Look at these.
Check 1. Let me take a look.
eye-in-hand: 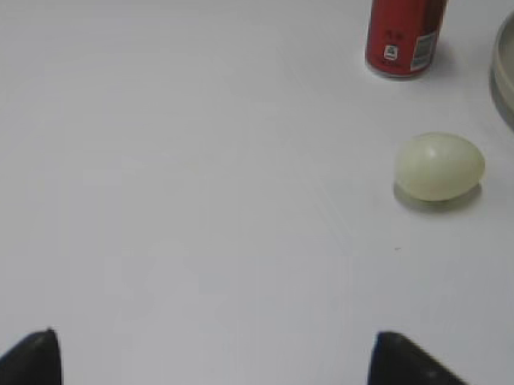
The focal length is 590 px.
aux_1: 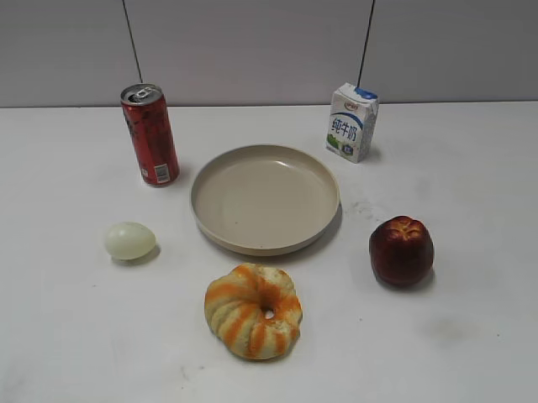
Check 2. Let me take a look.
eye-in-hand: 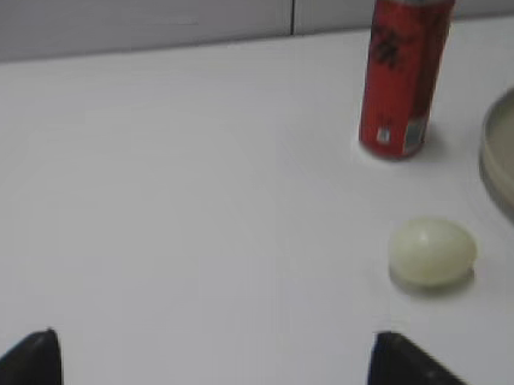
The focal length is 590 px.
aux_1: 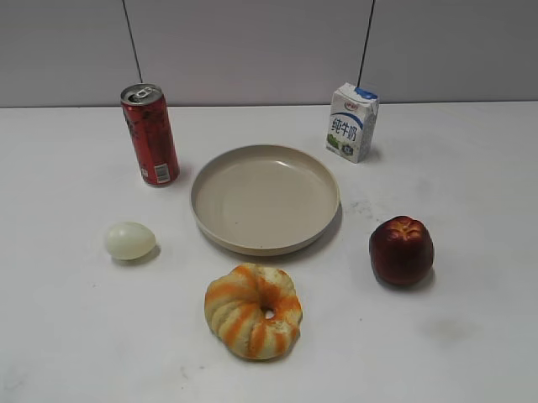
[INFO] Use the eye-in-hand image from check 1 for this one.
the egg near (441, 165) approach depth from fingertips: 27.1 cm
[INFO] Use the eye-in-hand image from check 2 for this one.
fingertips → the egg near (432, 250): 31.8 cm
